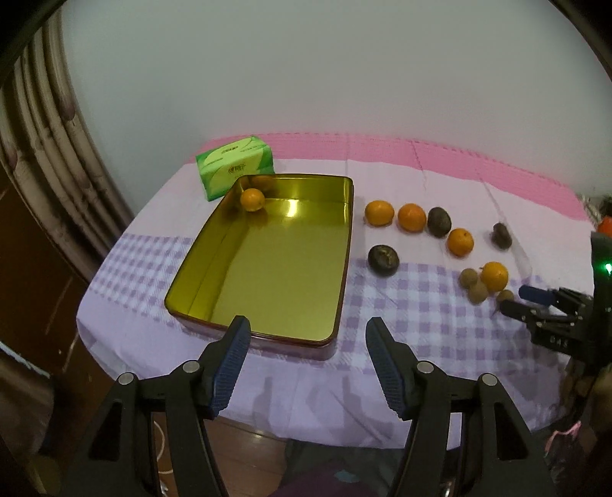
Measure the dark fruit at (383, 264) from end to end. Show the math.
Actual size ≈ 3.7 cm
Edge pixels: (383, 244), (383, 276)
Size in the image = 276 − 244 = 32 px
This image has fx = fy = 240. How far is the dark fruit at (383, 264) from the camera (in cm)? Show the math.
Distance from the camera = focal length × actual size ÷ size in the image = 240 × 3.7 ÷ 32 = 27.8 cm
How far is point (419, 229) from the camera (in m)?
0.295
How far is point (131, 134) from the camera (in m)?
0.595
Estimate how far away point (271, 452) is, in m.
0.512
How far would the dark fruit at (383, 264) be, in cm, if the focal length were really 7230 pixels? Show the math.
Distance from the camera = focal length × actual size ÷ size in the image = 7230 × 3.7 ÷ 32 = 836.0 cm
